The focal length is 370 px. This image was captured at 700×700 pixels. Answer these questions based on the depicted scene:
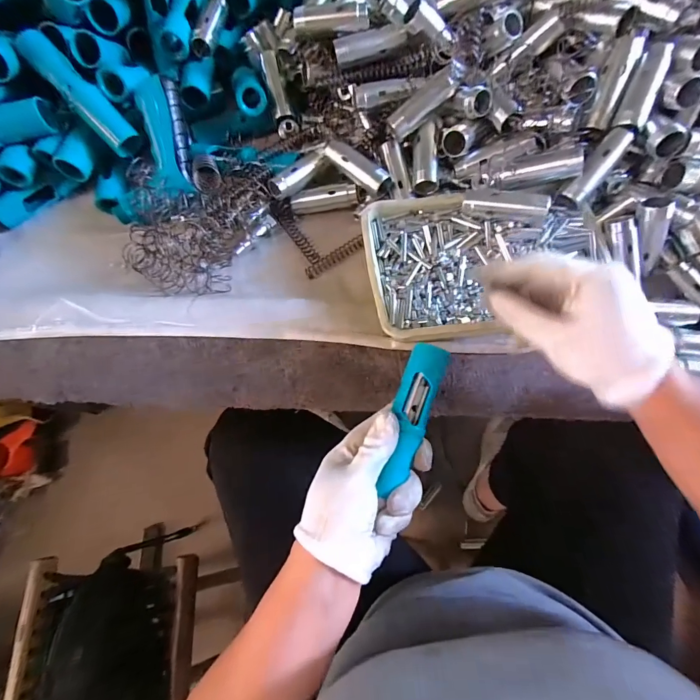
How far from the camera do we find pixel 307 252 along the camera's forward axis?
0.369 meters

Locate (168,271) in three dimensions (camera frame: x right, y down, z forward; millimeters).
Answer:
(-173, -75, 349)

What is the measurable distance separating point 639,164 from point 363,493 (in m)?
0.378

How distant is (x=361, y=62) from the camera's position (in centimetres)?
34.6

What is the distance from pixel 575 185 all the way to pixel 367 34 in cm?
23.4

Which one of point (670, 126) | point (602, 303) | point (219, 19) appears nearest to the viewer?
point (602, 303)

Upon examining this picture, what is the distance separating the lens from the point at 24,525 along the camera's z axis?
2.876 feet

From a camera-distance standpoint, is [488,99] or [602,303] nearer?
[602,303]

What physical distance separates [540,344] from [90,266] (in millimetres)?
409

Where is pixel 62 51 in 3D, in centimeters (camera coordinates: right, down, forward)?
(-27.2, -28.2, 34.1)

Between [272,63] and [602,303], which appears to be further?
[272,63]

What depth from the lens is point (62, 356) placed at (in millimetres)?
331

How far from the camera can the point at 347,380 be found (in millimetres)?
330

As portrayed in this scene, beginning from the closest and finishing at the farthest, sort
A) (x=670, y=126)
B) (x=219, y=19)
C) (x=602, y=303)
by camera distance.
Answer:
(x=602, y=303) → (x=670, y=126) → (x=219, y=19)

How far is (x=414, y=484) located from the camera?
0.275 metres

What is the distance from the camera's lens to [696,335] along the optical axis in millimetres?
318

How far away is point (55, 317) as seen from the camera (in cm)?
33.8

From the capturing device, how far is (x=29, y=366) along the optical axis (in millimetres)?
330

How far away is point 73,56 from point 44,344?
0.276 meters

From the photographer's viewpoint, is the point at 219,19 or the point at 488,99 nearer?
the point at 488,99

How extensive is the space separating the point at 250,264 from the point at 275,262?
2.5 cm

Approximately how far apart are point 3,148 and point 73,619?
587 mm

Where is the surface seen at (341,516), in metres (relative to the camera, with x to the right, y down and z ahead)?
(-0.005, 0.109, 0.245)
